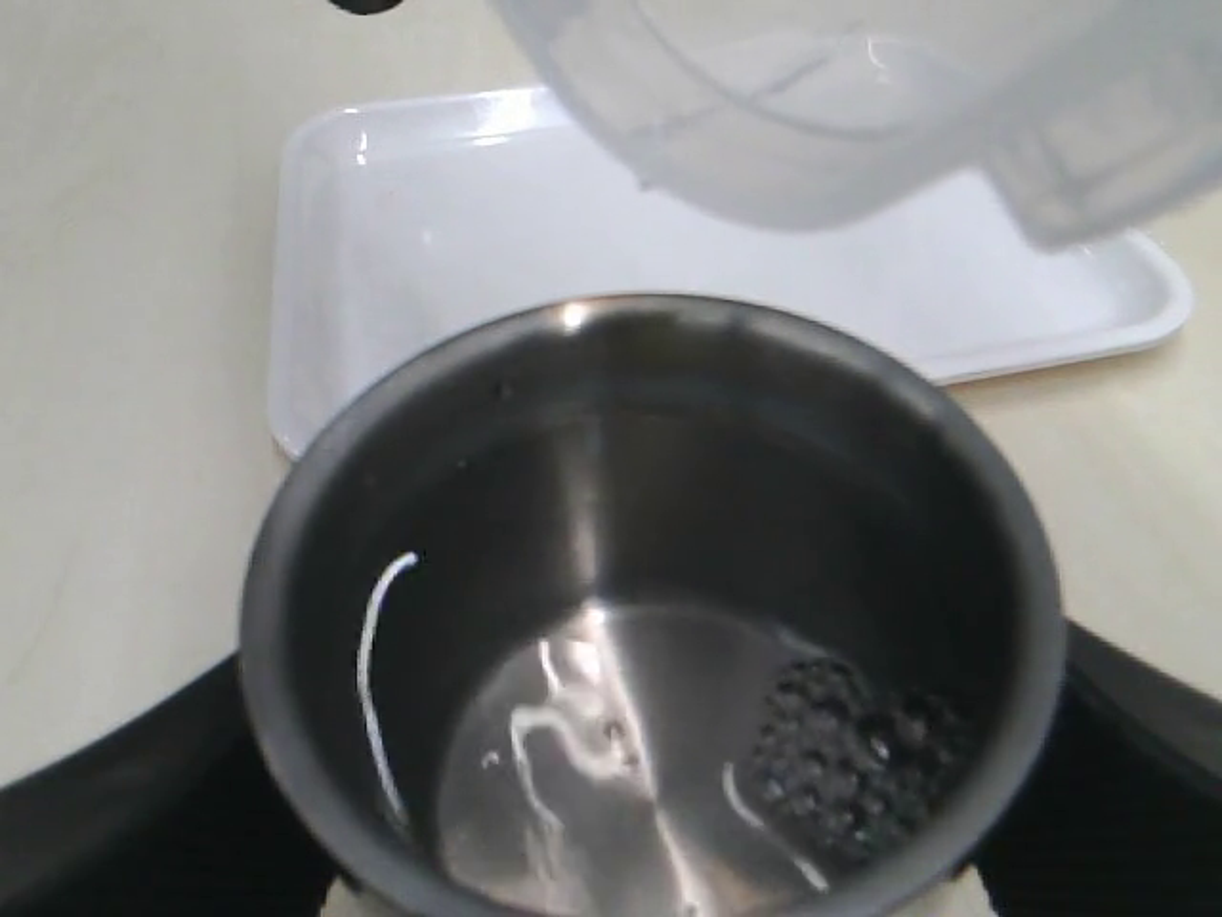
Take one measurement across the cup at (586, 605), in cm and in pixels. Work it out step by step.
True size ≈ 7.1 cm
Edge pixels: (243, 605), (1060, 605)
Apparent size = 1060 − 243 = 817 px
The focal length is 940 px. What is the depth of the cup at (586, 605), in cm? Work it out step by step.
Depth = focal length × true size / apparent size = 940 × 7.1 / 817 = 8.2 cm
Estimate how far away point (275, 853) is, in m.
0.089
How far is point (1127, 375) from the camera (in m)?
0.269
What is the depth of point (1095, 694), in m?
0.079
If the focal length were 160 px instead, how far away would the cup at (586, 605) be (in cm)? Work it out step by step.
Depth = focal length × true size / apparent size = 160 × 7.1 / 817 = 1.4 cm
